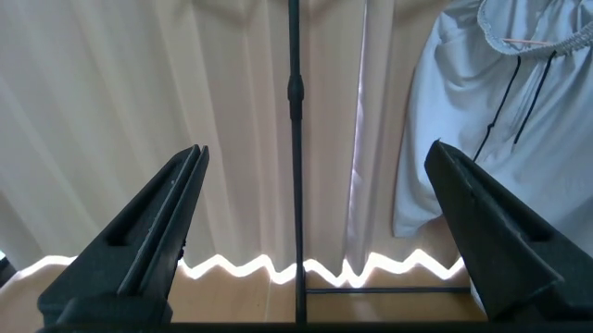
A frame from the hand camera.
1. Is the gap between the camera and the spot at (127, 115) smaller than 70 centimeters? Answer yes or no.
no
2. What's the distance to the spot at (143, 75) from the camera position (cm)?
78.5 centimeters
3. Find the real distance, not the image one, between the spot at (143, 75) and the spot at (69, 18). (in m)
0.195 meters
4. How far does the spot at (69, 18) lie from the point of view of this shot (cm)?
71.7 centimeters
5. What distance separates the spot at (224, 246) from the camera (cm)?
119.8 centimeters
